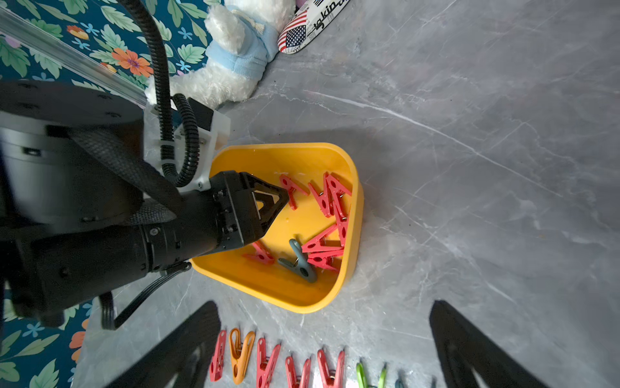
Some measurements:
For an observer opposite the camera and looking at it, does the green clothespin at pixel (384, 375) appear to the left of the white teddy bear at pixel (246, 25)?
yes
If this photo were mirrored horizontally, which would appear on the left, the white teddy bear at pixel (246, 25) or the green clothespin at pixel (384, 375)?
the green clothespin
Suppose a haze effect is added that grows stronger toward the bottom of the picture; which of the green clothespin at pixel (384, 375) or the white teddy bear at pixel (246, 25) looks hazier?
the green clothespin
